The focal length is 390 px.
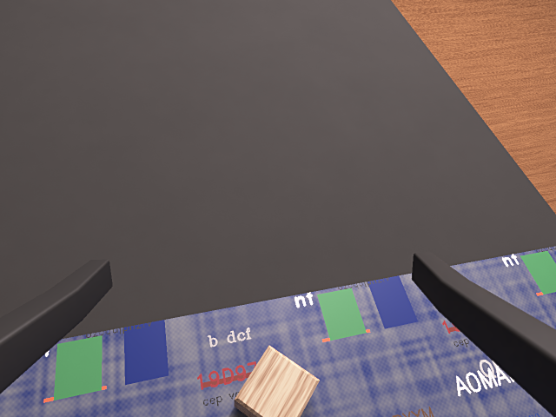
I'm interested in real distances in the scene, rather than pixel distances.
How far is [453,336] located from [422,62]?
11.12 inches

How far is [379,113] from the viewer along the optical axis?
355 mm

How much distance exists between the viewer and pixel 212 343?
230 millimetres

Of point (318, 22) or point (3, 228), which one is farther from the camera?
point (318, 22)

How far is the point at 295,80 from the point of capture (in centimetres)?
36.9

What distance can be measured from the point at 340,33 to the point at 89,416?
1.319 feet

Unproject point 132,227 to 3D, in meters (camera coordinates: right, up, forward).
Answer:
(-0.101, -0.013, 0.268)

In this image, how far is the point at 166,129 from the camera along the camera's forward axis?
0.319m

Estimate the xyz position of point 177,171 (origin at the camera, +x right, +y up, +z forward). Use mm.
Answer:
(-77, 28, 298)

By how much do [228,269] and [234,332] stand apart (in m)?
0.042

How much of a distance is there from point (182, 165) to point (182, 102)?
7.0 centimetres

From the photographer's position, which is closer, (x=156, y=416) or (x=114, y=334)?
(x=156, y=416)

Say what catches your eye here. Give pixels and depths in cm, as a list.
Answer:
- cube (275, 387): 19.2 cm

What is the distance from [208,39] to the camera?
1.279 ft

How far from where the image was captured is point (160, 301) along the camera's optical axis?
0.242 metres

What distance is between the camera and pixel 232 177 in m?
0.299

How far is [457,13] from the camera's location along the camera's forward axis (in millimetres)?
2074

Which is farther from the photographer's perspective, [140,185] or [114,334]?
[140,185]
